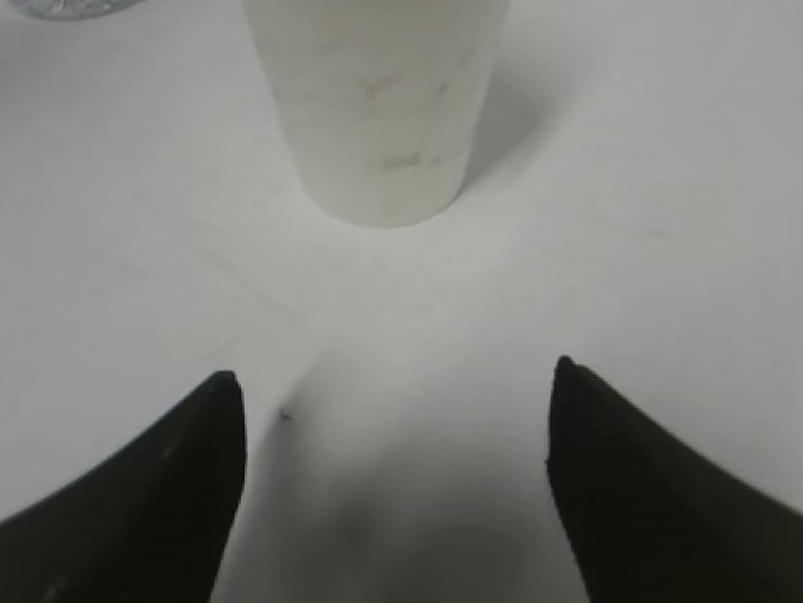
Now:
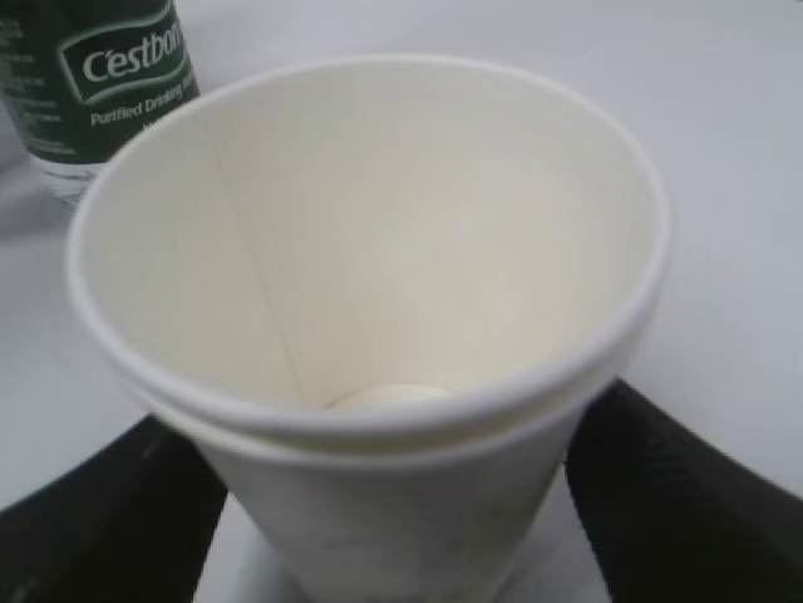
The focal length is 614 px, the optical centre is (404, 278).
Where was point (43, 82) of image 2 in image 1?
out of view
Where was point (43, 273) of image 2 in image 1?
[13, 65]
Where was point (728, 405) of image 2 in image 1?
[581, 109]
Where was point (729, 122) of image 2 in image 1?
out of view
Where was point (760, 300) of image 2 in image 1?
[601, 46]
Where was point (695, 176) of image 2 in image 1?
out of view
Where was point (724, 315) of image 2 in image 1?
[577, 57]
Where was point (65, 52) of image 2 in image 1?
out of view
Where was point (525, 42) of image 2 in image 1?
out of view
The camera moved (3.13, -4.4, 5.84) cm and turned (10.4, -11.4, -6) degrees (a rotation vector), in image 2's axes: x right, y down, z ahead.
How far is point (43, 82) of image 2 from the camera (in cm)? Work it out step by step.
Same point in image 1: out of view, so can't triangulate
Depth ≈ 17.7 cm
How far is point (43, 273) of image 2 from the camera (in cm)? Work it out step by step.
Same point in image 1: (13, 65)
Lens distortion: small
Corrected for the turn = (13, 65) rotated by (-10.4, 11.4, 6) degrees = (195, 169)
Shift in x = 195 - 43 = 152 px
Pixels from centre = 195 - 404 = -209 px
Depth = (focal length × move right - pixels from centre × move ahead) / shift = (614 × 3.13 - (-209) × 5.84) / 152 = (1921.82 - (-1220.56)) / 152 = 3142.38 / 152 = 20.7 cm
